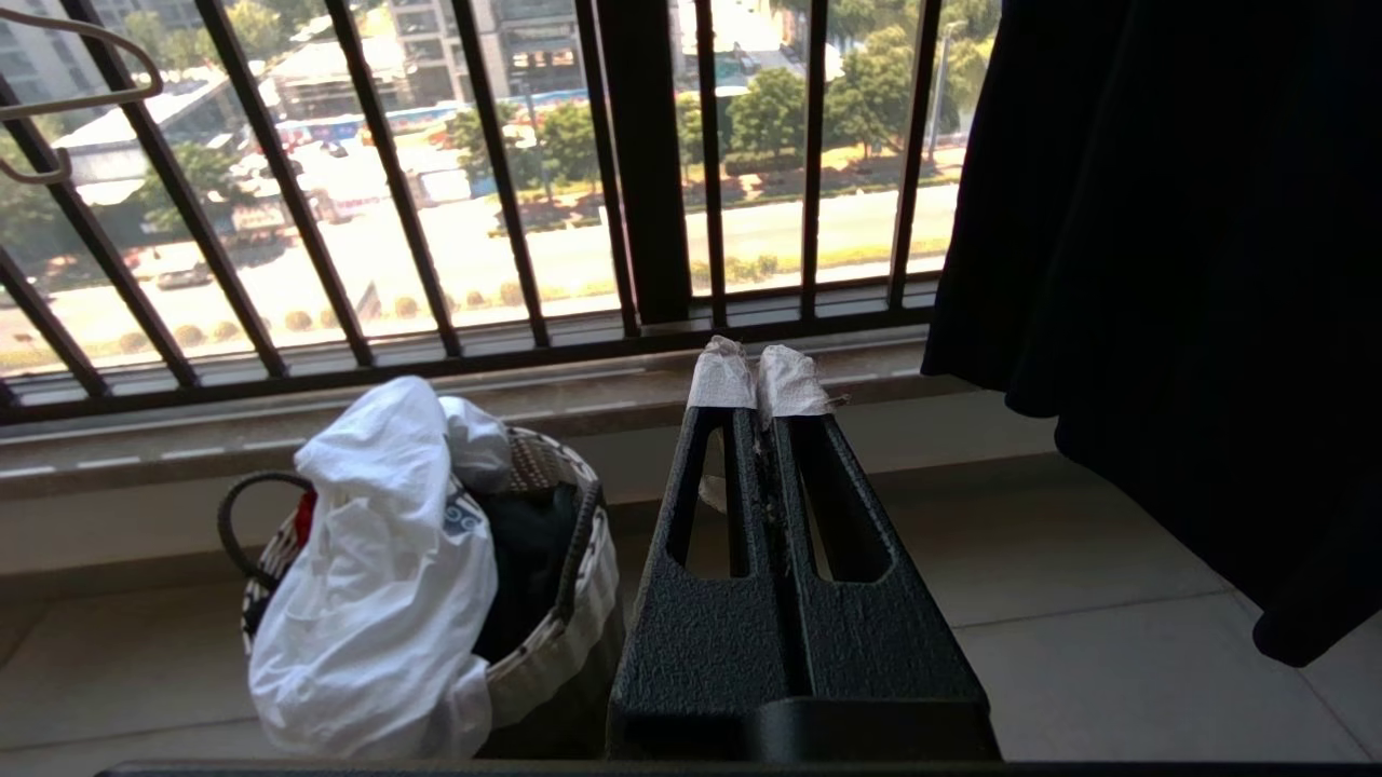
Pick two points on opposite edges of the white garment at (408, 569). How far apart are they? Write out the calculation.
Physical size: about 19.4 cm
Endpoints: (294, 564), (496, 573)
Size in pixels = sqrt((496 - 294)^2 + (573 - 564)^2) = 202 px
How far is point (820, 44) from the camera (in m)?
0.758
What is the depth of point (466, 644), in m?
0.593
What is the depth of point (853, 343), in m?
1.005
